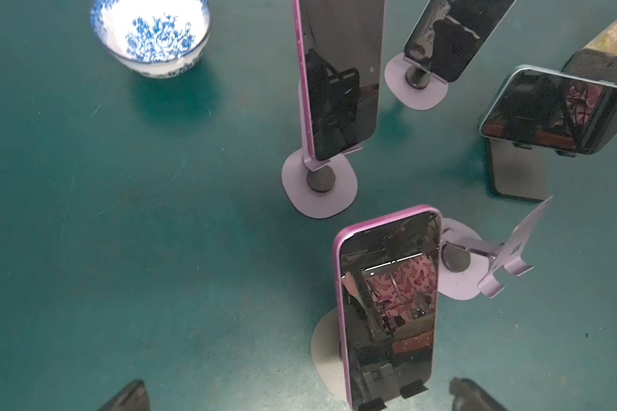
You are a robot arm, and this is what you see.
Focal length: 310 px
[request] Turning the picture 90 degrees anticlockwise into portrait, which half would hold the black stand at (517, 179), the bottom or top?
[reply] Top
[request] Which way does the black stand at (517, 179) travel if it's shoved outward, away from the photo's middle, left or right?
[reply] Right
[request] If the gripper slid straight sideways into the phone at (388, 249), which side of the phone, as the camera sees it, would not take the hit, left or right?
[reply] Right
